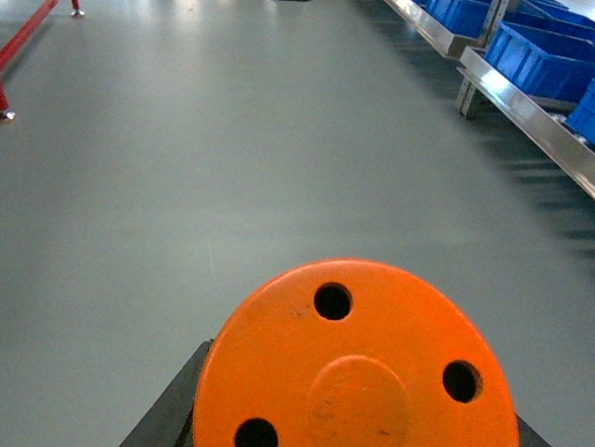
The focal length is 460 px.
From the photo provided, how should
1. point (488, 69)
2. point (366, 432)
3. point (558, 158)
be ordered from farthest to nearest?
1. point (488, 69)
2. point (558, 158)
3. point (366, 432)

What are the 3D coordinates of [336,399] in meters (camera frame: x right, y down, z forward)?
(0.005, 0.024, 0.063)

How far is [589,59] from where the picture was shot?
2.043 meters

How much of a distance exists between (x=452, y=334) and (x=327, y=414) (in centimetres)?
2.1

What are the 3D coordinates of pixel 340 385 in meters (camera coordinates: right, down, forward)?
(0.006, 0.022, 0.064)

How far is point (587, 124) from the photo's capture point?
1593mm

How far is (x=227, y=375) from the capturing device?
6.5 centimetres

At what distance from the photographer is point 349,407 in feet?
0.206

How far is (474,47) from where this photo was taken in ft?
6.897

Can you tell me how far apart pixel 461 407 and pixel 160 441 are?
4.3cm

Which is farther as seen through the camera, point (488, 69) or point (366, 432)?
point (488, 69)

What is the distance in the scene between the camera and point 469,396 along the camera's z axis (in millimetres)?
69

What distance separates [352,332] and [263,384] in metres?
0.015

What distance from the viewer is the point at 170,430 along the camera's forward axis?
0.219ft

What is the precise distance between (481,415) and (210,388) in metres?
0.038

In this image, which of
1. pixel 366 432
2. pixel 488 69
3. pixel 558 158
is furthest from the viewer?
pixel 488 69

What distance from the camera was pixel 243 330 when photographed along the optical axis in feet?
0.219

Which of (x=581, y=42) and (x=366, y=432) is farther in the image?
(x=581, y=42)

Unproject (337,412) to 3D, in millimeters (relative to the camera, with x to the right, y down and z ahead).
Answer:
(5, 26, 63)

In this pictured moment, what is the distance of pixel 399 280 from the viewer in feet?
0.228

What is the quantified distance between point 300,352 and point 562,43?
7.905ft

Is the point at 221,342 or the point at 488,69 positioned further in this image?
the point at 488,69
